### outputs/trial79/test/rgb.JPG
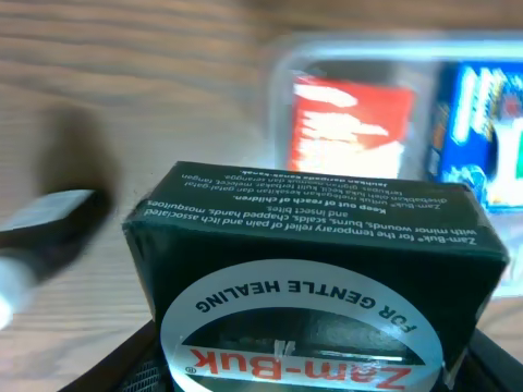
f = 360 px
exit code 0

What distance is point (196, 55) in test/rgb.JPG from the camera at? 0.230 meters.
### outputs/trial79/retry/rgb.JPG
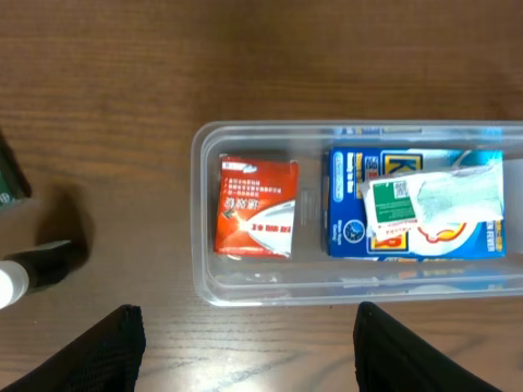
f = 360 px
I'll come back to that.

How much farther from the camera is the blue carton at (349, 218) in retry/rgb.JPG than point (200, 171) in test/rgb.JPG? 0.255 meters.
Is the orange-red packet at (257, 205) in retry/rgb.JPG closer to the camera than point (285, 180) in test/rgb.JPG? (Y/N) N.
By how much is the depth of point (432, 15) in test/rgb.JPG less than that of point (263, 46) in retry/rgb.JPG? 0.128 meters.
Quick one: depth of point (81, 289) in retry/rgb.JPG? 0.329 meters.
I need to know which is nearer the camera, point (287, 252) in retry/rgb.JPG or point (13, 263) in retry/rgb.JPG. Point (13, 263) in retry/rgb.JPG.
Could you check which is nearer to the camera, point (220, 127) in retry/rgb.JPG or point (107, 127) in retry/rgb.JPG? Point (220, 127) in retry/rgb.JPG.
